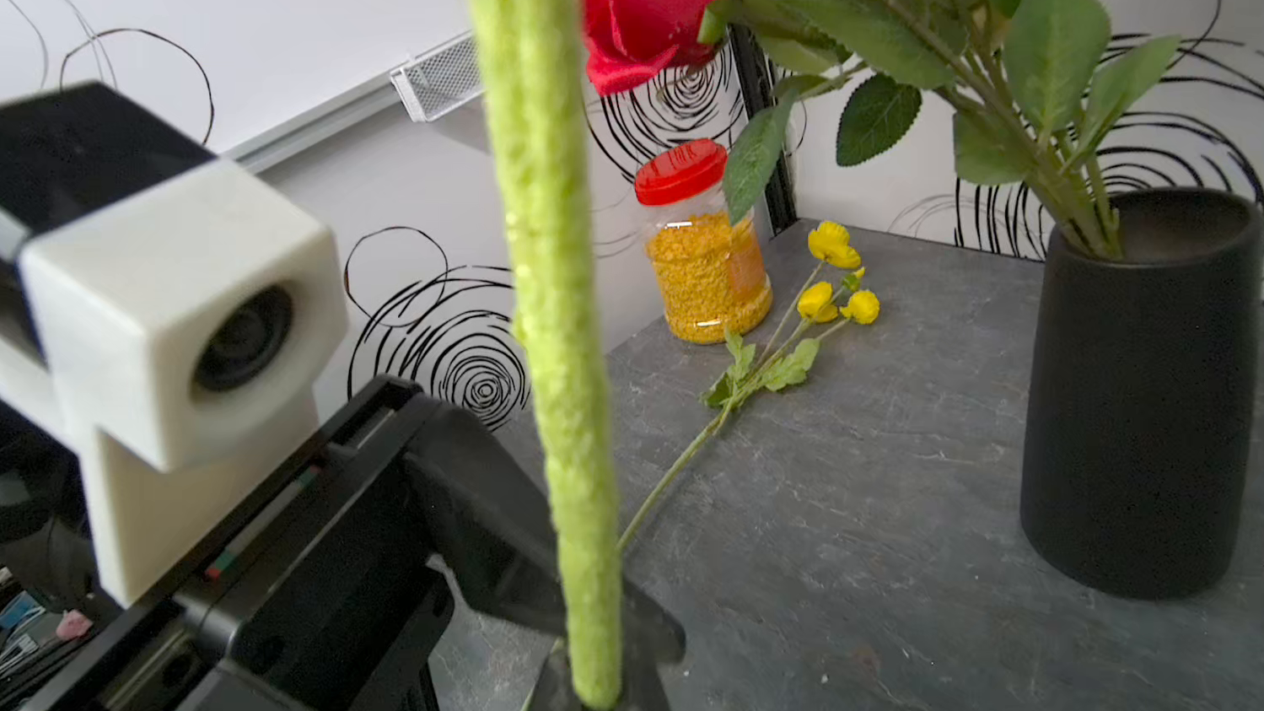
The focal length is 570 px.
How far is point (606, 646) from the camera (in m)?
0.072
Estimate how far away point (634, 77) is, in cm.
20.2
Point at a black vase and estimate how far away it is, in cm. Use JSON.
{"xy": [1150, 321], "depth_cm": 25.4}
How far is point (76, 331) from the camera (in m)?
0.074
